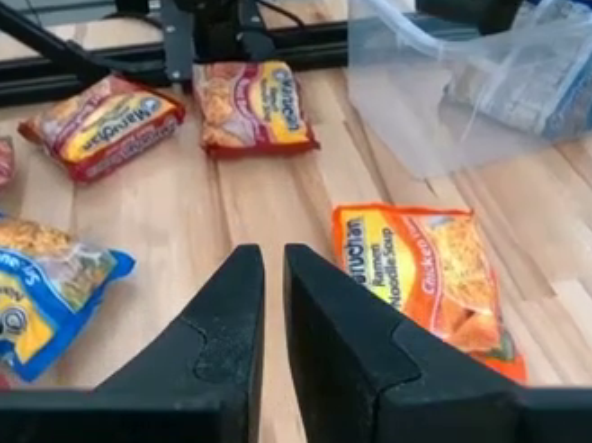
> fingertips to the blue-and-yellow noodle packet located at x=8, y=298, full move in tool frame pls
(Unit: m) Format: JSON Positive means right and up and forward.
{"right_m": -0.160, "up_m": -0.175, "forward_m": 0.253}
> Does aligning the hand with the orange-and-yellow packet located at x=409, y=249 involve moving right? Format: JSON
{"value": true}
> Along the viewing direction, how far away is the orange-and-yellow packet located at x=409, y=249? (Unit: m) Format: JSON
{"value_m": 0.428}
